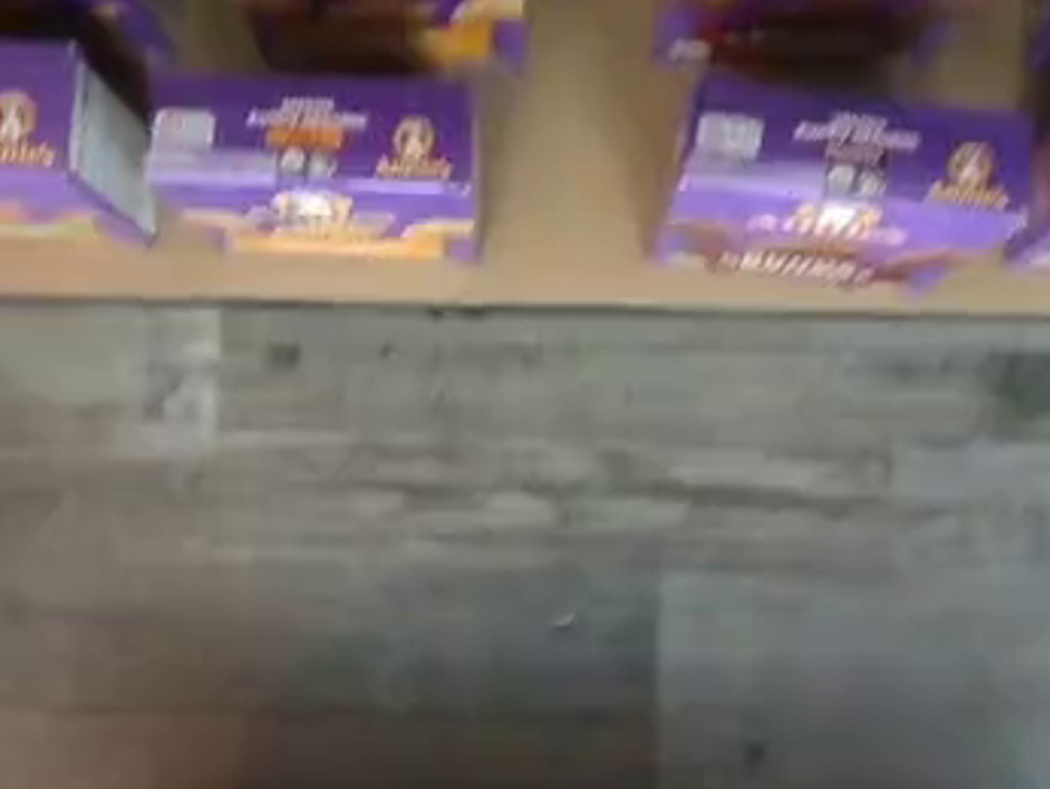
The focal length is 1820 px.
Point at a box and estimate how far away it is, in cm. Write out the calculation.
Location: (805, 186)
Edges: (683, 167), (1023, 215)
Size in pixels = √((1023 - 683)² + (215 - 167)²) = 343 px
True size ≈ 13.4 cm
Distance from the camera = focal length × true size / size in pixels = 1820 × 13.4 / 343 = 71.1 cm
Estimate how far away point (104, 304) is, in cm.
102.0
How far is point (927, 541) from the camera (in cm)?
98.0
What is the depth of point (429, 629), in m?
0.99
